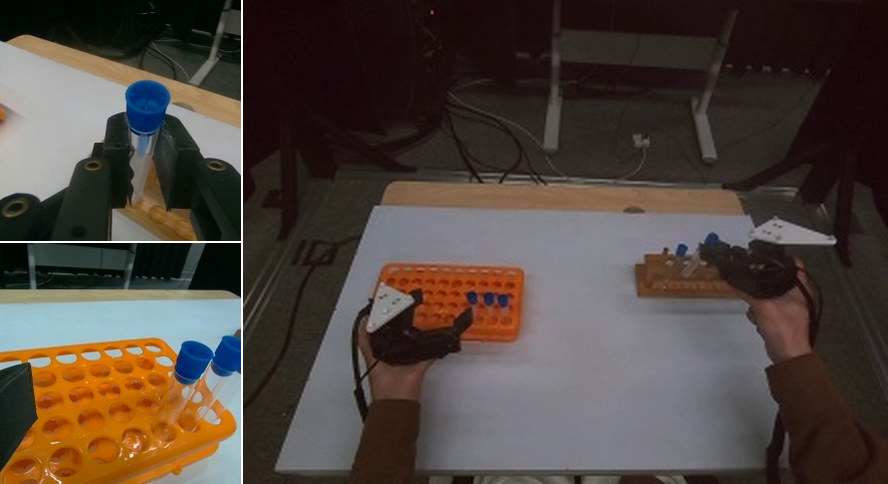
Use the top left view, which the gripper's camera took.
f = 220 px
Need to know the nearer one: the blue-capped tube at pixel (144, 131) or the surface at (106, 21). The blue-capped tube at pixel (144, 131) is in front.
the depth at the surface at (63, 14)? Close to 152.2 centimetres.
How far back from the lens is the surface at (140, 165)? I'd say 9.4 centimetres.
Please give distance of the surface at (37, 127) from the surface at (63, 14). Around 141.1 centimetres.
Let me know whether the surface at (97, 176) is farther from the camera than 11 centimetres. no
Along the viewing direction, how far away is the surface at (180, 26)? I'd estimate 168.6 centimetres.
